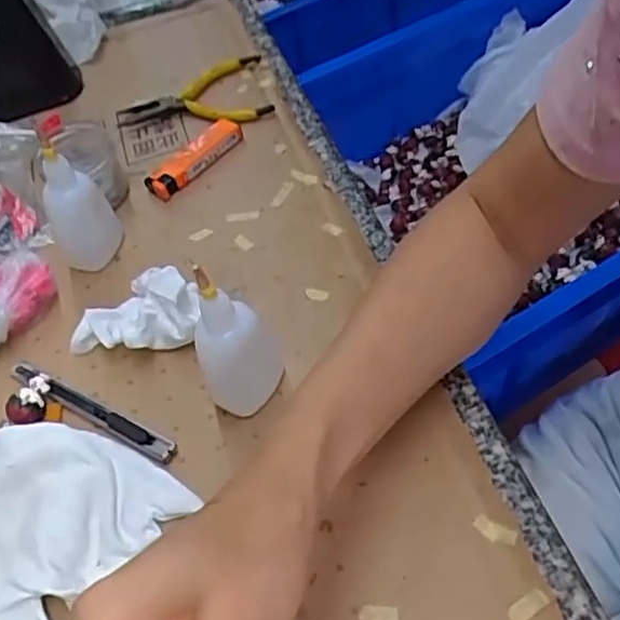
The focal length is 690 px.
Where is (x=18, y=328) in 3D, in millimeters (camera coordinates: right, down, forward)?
(-181, 12, 430)

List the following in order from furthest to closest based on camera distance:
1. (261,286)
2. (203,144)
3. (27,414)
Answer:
(203,144)
(261,286)
(27,414)

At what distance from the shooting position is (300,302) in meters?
0.419

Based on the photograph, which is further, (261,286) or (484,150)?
(484,150)

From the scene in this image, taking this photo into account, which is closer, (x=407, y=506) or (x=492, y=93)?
(x=407, y=506)

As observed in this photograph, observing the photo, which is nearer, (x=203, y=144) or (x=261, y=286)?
(x=261, y=286)

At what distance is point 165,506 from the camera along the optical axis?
343 mm

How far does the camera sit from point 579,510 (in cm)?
44.7

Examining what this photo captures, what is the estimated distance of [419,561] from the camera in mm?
318

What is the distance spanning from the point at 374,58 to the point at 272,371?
1.681 ft

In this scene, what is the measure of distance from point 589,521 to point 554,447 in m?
0.055

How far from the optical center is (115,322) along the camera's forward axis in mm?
401

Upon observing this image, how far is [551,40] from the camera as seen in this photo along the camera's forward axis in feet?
2.465

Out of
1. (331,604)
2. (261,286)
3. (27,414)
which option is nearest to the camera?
(331,604)

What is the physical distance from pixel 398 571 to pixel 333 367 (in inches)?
4.02

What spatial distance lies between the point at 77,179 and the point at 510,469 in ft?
0.993

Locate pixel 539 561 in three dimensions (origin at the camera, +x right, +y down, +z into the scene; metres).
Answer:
(0.106, 0.116, 0.318)

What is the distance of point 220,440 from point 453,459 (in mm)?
121

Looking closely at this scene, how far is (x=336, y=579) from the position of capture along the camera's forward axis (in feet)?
1.034

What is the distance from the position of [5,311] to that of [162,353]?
10.1 cm

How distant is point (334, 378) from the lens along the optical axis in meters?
0.289

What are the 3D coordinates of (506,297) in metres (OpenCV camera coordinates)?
(0.108, -0.007, 0.382)

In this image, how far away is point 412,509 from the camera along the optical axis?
33.4 cm
